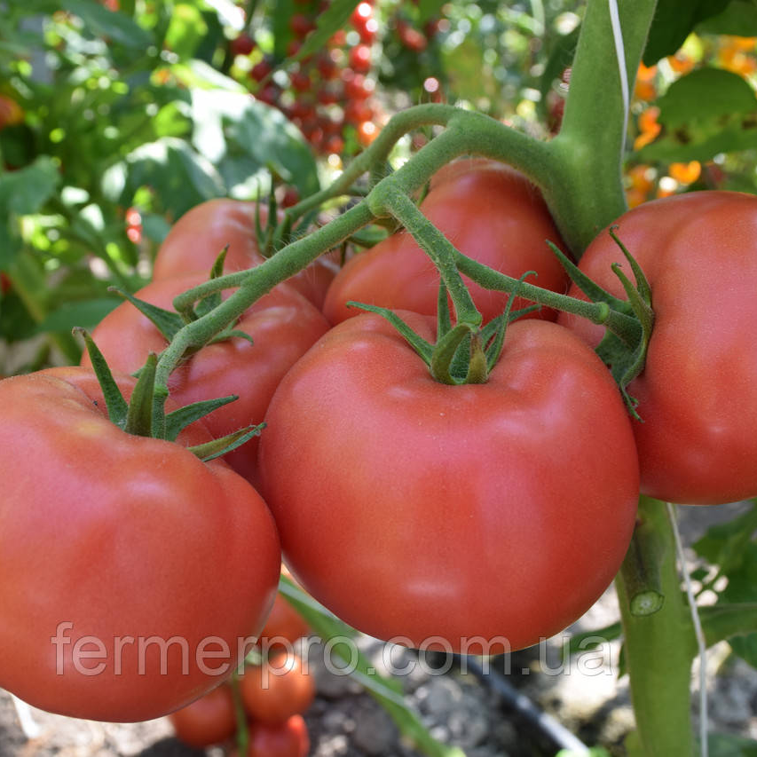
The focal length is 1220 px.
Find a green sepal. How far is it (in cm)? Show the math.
Location: (105, 380)
Endpoints: (80, 327), (124, 425)
Span in pixels = sqrt((124 - 80)^2 + (425 - 327)^2) = 107 px
Physical span ≈ 2.5 cm
Distance from the camera = focal length * physical span / span in pixels = 1220 * 2.5 / 107 = 28.5 cm
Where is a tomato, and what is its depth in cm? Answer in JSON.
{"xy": [84, 553], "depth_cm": 26.3}
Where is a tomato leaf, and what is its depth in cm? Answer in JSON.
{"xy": [711, 118], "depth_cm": 44.7}
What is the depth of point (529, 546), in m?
0.273
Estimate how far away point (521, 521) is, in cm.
27.2
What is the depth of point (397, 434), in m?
0.275
